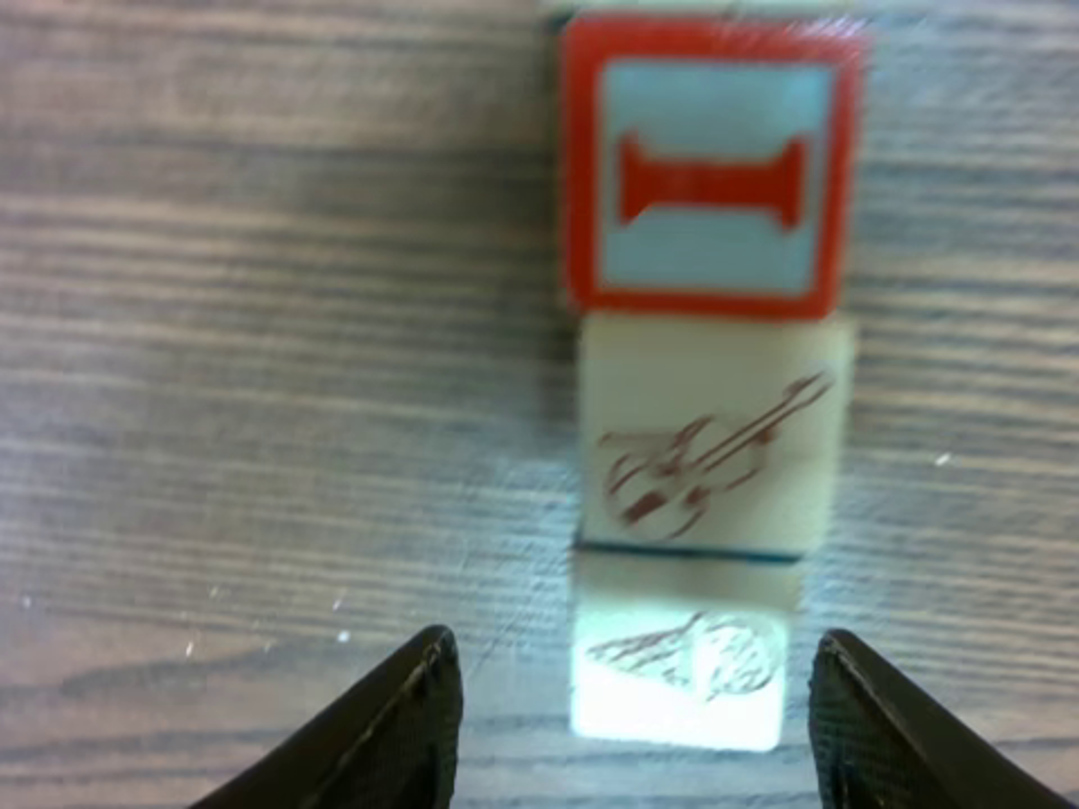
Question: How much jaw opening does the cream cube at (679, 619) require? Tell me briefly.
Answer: 0.028 m

